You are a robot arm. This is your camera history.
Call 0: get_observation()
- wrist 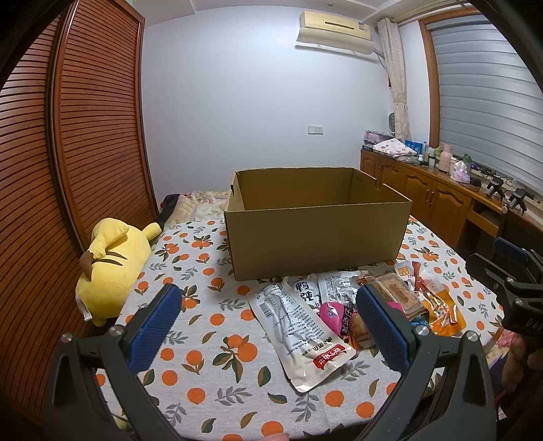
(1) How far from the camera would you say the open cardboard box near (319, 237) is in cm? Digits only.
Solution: 29.9
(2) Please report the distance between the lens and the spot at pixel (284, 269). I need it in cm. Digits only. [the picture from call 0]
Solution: 32.3
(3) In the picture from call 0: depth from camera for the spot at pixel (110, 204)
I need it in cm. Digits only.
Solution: 73.6
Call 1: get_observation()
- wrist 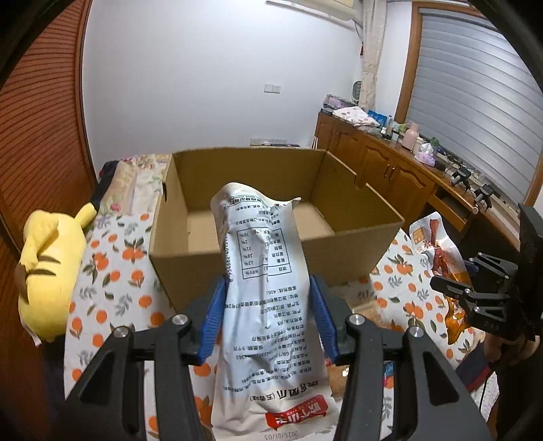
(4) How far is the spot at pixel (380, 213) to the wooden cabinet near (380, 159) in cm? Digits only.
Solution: 143.8
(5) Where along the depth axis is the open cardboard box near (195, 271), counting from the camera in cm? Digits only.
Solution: 17.3
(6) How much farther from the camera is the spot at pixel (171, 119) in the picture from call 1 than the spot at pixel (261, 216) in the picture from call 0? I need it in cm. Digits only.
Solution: 135.7
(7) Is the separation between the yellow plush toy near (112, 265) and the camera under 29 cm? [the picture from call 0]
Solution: nope
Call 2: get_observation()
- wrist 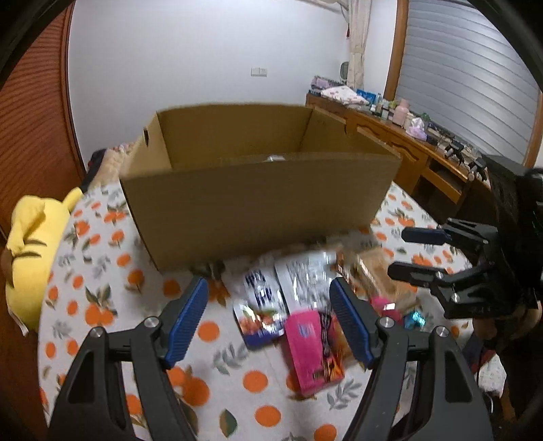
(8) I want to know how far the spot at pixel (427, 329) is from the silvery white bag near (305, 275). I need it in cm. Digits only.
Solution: 17.6
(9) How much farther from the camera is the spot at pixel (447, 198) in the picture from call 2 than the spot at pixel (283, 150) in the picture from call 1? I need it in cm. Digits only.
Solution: 79.4
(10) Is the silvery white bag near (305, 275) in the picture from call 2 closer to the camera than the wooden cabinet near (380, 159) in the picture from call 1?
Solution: yep
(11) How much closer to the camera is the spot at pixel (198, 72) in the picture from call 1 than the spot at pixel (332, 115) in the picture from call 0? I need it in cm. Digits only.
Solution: 56.8
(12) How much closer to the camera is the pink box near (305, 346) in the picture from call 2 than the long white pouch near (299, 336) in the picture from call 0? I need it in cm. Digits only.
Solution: 6.9
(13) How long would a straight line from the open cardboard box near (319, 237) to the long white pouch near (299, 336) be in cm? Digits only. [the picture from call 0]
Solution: 14.3
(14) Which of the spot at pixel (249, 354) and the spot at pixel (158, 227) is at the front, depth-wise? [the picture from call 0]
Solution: spot at pixel (249, 354)
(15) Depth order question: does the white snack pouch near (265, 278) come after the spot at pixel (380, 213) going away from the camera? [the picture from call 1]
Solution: nope
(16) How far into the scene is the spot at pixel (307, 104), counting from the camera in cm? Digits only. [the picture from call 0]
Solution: 191.1
